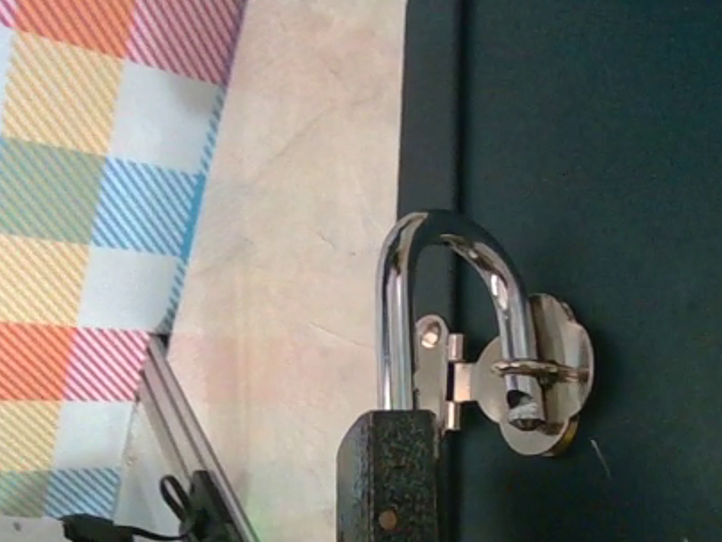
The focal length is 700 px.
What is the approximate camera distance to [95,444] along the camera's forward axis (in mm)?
769

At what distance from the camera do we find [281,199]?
0.506 m

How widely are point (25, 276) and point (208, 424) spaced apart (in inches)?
9.44

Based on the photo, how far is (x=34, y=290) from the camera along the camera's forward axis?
0.676m

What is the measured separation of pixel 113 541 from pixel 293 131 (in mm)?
298

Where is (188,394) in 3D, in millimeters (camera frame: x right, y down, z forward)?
(-155, 112, 632)

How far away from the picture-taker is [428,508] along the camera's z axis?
0.245 feet

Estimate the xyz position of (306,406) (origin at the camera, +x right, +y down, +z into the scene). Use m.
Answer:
(-0.034, 0.086, 0.441)

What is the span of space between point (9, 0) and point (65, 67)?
6.1 centimetres

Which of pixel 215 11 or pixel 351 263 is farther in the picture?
pixel 215 11

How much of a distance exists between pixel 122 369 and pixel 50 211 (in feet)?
0.611

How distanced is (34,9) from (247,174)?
0.731 feet

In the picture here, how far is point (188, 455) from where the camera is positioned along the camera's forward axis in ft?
2.007

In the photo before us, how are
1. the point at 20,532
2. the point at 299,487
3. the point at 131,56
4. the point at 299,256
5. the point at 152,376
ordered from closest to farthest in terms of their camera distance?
1. the point at 20,532
2. the point at 299,487
3. the point at 299,256
4. the point at 131,56
5. the point at 152,376

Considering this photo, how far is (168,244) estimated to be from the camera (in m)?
0.719

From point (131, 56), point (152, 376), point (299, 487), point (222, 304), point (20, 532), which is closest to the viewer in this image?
point (20, 532)

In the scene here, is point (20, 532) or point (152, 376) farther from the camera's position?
point (152, 376)

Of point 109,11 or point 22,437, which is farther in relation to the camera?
point 22,437

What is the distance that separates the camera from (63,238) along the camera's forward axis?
0.670m

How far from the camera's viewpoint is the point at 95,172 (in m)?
0.661

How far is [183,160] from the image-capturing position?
694mm

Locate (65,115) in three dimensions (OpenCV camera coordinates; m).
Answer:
(-0.258, -0.134, 0.631)

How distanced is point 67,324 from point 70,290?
37 millimetres
